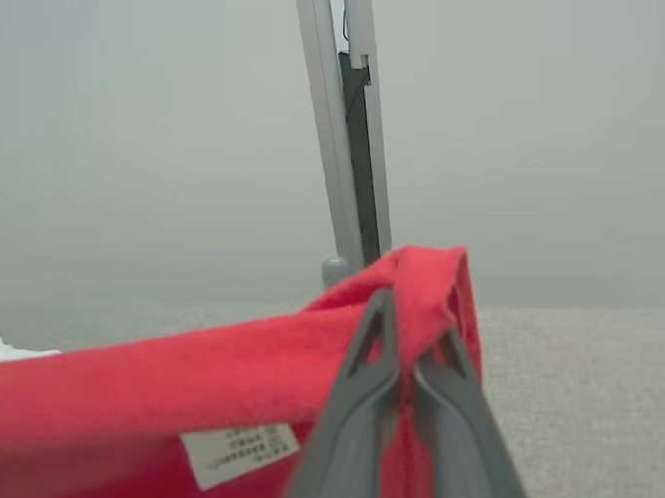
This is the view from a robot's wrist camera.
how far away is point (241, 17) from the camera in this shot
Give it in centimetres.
58.4
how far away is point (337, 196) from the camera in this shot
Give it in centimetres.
65.2
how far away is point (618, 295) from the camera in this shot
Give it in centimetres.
60.9
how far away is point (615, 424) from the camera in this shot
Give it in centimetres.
20.7
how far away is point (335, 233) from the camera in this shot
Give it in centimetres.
67.3
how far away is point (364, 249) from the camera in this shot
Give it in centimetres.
69.6
